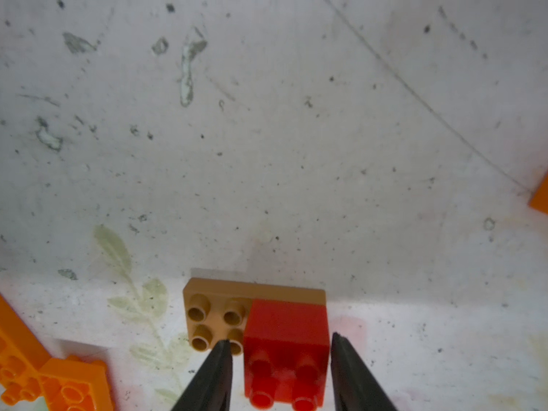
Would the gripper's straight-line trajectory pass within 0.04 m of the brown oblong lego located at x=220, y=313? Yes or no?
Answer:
Yes
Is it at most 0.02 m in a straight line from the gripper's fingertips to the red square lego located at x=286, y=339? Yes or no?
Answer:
Yes
